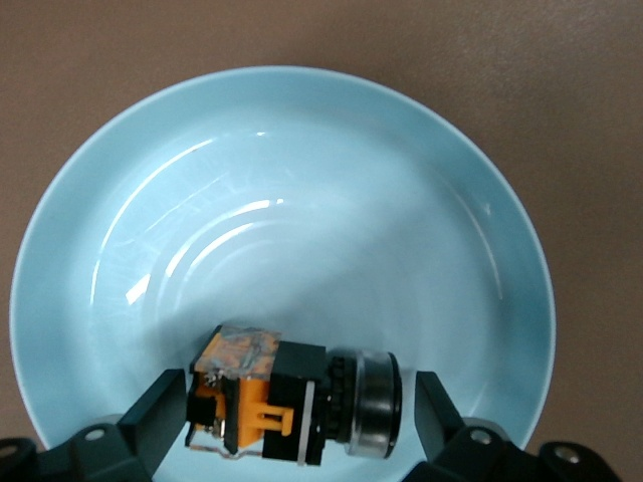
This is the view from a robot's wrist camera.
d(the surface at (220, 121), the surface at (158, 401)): 9.4 cm
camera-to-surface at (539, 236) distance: 14.3 cm
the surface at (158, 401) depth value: 12.6 cm
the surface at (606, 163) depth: 13.8 cm
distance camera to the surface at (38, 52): 13.5 cm
